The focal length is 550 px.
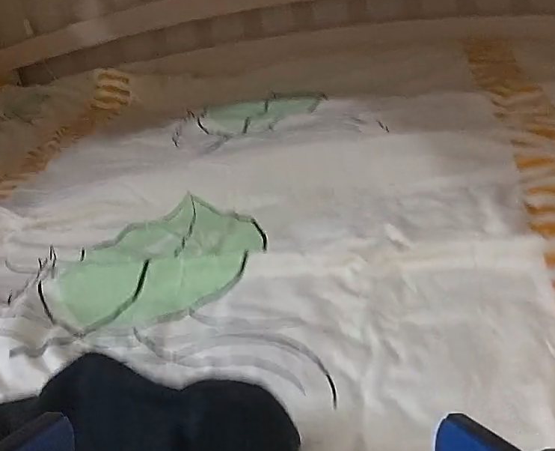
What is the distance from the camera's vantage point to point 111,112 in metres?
1.183

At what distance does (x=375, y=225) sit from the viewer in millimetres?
522

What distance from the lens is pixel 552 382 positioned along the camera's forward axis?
301 mm

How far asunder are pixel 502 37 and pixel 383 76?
0.973ft

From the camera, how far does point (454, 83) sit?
876 millimetres

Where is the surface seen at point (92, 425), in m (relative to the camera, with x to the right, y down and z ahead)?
(-0.099, 0.105, 0.270)

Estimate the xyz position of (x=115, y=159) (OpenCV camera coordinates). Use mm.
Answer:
(-267, -114, 892)

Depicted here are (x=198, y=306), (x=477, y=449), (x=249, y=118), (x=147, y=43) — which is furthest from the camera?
(x=147, y=43)

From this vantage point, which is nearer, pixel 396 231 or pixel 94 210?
pixel 396 231

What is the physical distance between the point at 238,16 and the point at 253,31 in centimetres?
5.2

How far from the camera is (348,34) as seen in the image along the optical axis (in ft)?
3.638

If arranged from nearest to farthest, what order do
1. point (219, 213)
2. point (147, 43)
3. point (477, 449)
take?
point (477, 449) → point (219, 213) → point (147, 43)

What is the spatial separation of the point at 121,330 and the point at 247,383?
0.209m

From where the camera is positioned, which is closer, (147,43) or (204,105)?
(204,105)

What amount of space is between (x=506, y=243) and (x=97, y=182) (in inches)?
23.15

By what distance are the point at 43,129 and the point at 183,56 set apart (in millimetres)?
363

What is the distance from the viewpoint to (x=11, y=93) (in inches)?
49.78

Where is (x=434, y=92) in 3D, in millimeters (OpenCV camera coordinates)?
(253, -218, 855)

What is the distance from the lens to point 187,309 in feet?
1.521

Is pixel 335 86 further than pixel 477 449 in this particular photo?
Yes

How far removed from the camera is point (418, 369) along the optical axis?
33.9 cm

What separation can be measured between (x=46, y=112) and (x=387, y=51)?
29.56 inches

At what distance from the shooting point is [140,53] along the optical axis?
128.7cm
